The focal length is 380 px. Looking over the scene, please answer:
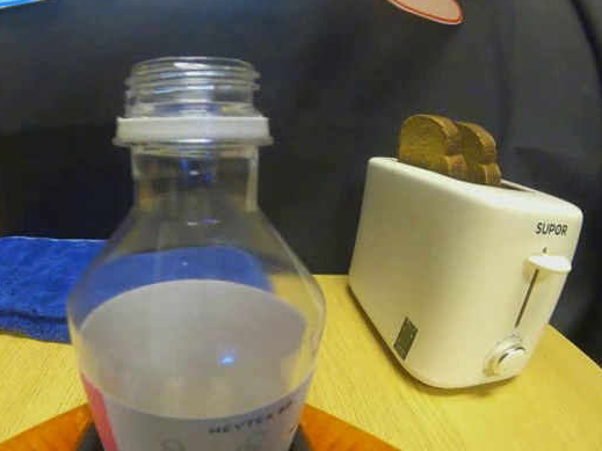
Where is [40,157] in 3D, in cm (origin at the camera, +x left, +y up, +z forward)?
(29.2, 9.7, 34.2)

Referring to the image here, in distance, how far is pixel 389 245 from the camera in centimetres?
31.7

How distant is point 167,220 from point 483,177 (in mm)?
273

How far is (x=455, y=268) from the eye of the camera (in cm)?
22.7

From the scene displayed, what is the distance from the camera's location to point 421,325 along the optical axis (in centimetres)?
24.8

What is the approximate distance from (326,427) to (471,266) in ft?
0.493

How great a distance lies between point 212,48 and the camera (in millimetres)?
356

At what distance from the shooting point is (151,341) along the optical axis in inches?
2.58

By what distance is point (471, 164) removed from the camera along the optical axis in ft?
0.912

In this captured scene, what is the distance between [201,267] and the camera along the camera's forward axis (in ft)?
0.245

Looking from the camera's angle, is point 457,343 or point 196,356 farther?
point 457,343

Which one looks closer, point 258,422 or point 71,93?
point 258,422

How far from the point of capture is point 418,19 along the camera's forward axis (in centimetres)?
41.1

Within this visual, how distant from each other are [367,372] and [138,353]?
0.782 feet

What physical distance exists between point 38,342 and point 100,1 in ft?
1.358

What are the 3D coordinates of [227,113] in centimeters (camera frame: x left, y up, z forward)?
(1.5, 2.8, 7.6)

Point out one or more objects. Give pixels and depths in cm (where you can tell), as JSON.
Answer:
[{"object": "bottle", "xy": [194, 331], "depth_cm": 6.8}, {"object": "table", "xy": [490, 423]}]

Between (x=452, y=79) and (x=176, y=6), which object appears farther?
(x=452, y=79)
